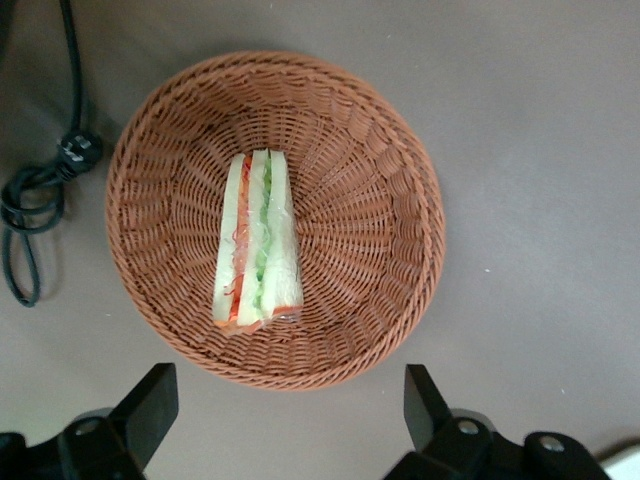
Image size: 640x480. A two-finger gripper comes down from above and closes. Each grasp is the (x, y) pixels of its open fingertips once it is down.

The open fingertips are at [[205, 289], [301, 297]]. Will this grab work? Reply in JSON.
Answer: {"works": true}

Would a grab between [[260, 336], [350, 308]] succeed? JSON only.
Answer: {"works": false, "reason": "slips"}

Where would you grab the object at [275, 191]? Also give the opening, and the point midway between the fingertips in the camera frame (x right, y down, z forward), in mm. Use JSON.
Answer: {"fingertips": [[209, 301], [298, 277]], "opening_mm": 74, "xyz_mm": [-52, 33, 286]}

